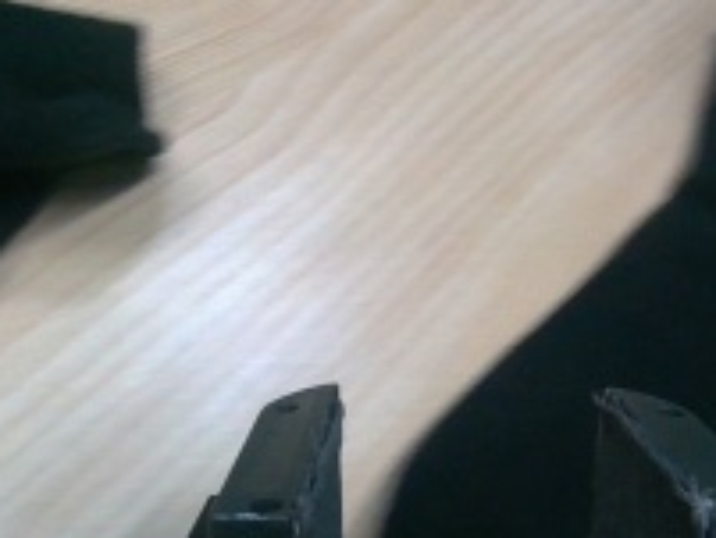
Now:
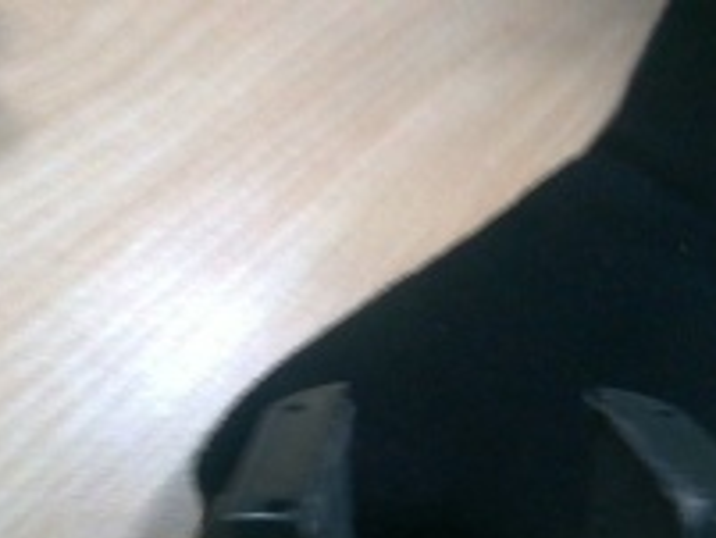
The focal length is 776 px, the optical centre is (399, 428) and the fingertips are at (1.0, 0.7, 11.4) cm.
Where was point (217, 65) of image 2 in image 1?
[366, 131]
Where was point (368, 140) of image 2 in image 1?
[506, 206]
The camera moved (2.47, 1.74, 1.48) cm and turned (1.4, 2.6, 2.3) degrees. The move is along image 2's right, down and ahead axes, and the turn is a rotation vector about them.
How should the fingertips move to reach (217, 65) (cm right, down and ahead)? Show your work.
Same point in image 1: (366, 131)
Lens distortion: small
With the camera's turn undone = (366, 131) rotated by (-1.4, -2.6, -2.3) degrees = (320, 154)
Parallax in x = 320 - 217 = 103 px
Pixels from centre = 320 - 399 = -79 px
Depth = (focal length × move right - pixels from centre × move ahead) / parallax = (776 × 2.47 - (-79) × 1.48) / 103 = (1916.72 - (-116.92)) / 103 = 2033.64 / 103 = 19.7 cm
Right of the camera = (x - centre x) × depth / focal length = (217 - 399) × 19.7 / 776 = -4.6 cm
Down from the camera = (y - centre y) × depth / focal length = (65 - 428) × 19.7 / 776 = -9.2 cm
From the fingertips = (right, down, depth) - fingertips = (-4.6, -9.2, 19.7) - (1.0, 0.7, 11.4) = (-5.6, -9.9, 8.3) cm
Between the fingers? no
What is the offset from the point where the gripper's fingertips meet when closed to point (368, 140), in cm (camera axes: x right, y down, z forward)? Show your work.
Same point in image 1: (506, 206)
Lens distortion: small
With the camera's turn undone = (506, 206) rotated by (-1.4, -2.6, -2.3) degrees = (461, 224)
Parallax in x = 461 - 368 = 93 px
Pixels from centre = 461 - 399 = 62 px
Depth = (focal length × move right - pixels from centre × move ahead) / parallax = (776 × 2.47 - 62 × 1.48) / 93 = (1916.72 - 91.76) / 93 = 1824.96 / 93 = 19.6 cm
Right of the camera = (x - centre x) × depth / focal length = (368 - 399) × 19.6 / 776 = -0.8 cm
Down from the camera = (y - centre y) × depth / focal length = (140 - 428) × 19.6 / 776 = -7.3 cm
From the fingertips = (right, down, depth) - fingertips = (-0.8, -7.3, 19.6) - (1.0, 0.7, 11.4) = (-1.8, -8.0, 8.2) cm
Between the fingers? no
